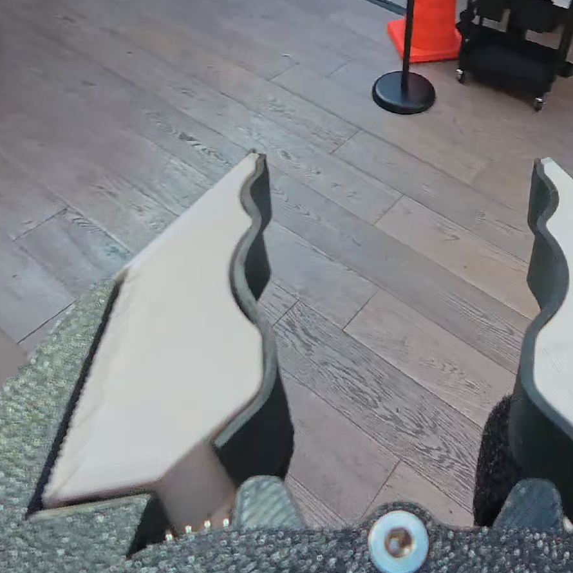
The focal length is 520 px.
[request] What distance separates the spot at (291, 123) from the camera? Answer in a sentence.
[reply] Relative to the camera, the spot at (291, 123) sits at a depth of 1.83 m.
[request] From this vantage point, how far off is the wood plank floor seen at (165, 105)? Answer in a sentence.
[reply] The distance between the lens and the wood plank floor seen at (165, 105) is 1.95 m.
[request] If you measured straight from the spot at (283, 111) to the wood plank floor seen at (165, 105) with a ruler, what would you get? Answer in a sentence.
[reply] A string stretched from the spot at (283, 111) to the wood plank floor seen at (165, 105) would measure 0.42 m.
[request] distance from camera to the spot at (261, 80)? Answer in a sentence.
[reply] Along the camera's viewing axis, the spot at (261, 80) is 1.99 m out.
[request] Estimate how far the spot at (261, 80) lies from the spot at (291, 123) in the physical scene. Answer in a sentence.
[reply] Between the spot at (291, 123) and the spot at (261, 80), the distance is 0.29 m.
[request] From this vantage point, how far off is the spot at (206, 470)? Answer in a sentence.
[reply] The z-distance from the camera to the spot at (206, 470) is 0.07 m.
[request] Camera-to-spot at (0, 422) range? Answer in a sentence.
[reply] Looking through the camera, the spot at (0, 422) is about 0.08 m away.
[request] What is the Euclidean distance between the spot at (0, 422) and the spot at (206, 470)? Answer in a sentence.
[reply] In the real scene, the spot at (0, 422) and the spot at (206, 470) are separated by 0.03 m, point to point.
